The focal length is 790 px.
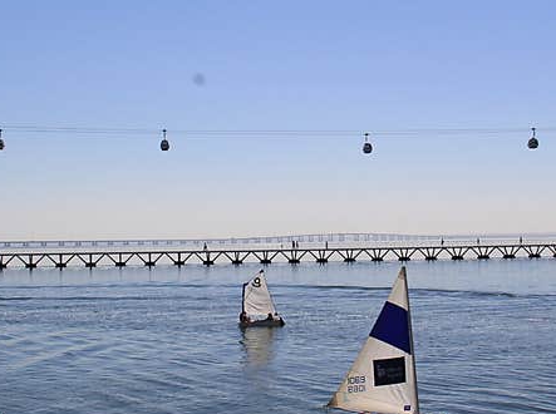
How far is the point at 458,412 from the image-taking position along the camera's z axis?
4003 centimetres

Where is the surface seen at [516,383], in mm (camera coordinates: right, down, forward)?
(14754, 10923, 47635)

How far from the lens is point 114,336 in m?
77.6

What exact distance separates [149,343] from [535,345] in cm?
3432

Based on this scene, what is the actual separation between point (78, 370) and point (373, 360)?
29734mm

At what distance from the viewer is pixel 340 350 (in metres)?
65.8

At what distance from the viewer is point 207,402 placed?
44647 mm

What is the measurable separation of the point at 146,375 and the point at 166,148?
57.7 ft

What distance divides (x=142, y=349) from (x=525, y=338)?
1357 inches

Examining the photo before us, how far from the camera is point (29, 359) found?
63246 mm

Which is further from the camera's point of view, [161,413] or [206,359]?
[206,359]

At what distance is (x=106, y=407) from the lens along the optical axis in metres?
43.5

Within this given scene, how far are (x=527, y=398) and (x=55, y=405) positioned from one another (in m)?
26.6

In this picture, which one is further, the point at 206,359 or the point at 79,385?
the point at 206,359

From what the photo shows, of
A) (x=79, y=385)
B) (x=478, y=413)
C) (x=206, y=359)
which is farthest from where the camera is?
(x=206, y=359)

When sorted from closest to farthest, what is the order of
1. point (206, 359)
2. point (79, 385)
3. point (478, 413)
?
point (478, 413) < point (79, 385) < point (206, 359)

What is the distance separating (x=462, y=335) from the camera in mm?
74060

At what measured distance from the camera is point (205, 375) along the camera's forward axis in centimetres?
5435

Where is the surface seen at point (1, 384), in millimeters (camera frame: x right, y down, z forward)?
(-18329, 11837, 51918)

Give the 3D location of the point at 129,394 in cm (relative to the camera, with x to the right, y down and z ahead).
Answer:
(-901, 1145, 4733)

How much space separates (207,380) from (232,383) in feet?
7.57

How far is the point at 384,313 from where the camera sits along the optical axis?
3457cm

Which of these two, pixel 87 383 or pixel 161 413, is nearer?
pixel 161 413
